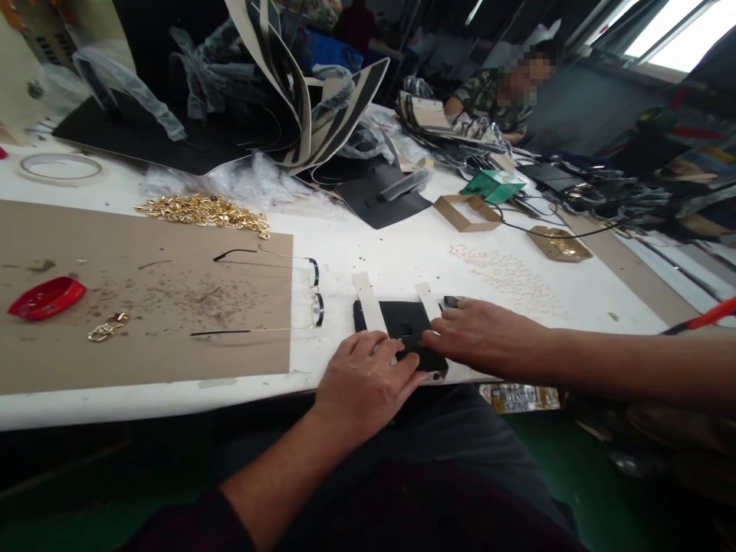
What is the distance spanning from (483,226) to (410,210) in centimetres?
23.8

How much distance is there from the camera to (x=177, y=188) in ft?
1.304

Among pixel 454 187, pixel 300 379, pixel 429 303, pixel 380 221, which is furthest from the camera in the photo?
pixel 454 187

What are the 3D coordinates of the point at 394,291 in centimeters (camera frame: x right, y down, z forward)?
(4.5, 3.5, 41.1)

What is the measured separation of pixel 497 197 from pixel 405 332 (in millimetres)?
823

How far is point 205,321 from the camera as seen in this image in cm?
28.5

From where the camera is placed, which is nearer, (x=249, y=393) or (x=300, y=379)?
(x=249, y=393)

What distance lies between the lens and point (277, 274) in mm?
364

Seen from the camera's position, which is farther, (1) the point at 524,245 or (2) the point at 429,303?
(1) the point at 524,245

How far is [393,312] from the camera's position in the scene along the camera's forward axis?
0.373m

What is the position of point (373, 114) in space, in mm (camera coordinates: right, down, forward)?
(19, -851, 964)

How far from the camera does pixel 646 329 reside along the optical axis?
0.629 metres

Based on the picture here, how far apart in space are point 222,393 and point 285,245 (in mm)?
286

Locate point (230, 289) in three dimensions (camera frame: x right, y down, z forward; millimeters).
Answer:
(-190, 25, 326)

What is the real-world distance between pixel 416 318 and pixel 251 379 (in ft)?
0.798

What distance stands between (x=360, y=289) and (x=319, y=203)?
10.53 inches

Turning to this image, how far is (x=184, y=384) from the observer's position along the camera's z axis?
0.772ft

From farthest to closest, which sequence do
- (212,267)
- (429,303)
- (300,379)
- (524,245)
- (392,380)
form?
1. (524,245)
2. (429,303)
3. (212,267)
4. (300,379)
5. (392,380)

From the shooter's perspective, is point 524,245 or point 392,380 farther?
point 524,245

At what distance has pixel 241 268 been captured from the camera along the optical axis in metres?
0.355

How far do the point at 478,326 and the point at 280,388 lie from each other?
225 millimetres

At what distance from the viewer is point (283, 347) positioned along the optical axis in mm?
295

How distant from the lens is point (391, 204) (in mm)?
593
